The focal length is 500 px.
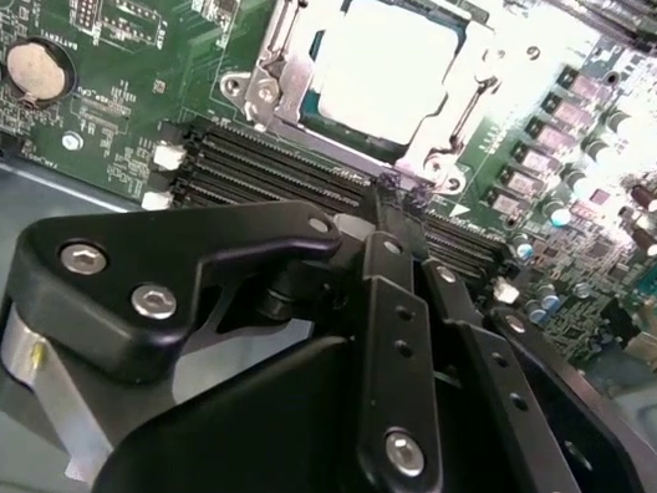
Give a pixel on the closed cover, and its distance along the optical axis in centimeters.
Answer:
(439, 141), 18.5 centimeters

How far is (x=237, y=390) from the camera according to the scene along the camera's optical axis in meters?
0.07

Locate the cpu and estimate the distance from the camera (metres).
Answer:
(383, 60), 0.169 metres

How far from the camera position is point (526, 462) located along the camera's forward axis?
0.07m

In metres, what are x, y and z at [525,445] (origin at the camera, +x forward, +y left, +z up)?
(0.072, -0.029, -0.030)

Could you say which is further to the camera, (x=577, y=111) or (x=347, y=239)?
(x=577, y=111)

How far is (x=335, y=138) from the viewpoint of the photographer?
0.624 feet

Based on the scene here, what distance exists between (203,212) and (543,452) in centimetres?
7.3

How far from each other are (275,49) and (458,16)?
6.3 cm

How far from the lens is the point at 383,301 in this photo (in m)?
0.09

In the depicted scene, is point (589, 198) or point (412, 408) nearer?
point (412, 408)

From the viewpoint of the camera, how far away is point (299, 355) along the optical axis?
3.25 inches

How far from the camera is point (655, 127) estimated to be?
0.18m

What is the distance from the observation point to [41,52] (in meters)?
0.17

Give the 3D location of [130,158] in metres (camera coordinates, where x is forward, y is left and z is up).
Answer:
(0.201, 0.080, 0.035)

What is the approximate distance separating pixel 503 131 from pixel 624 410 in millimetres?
119

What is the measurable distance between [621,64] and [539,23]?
35 mm

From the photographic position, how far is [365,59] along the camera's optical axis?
0.17 meters

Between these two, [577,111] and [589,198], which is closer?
[577,111]
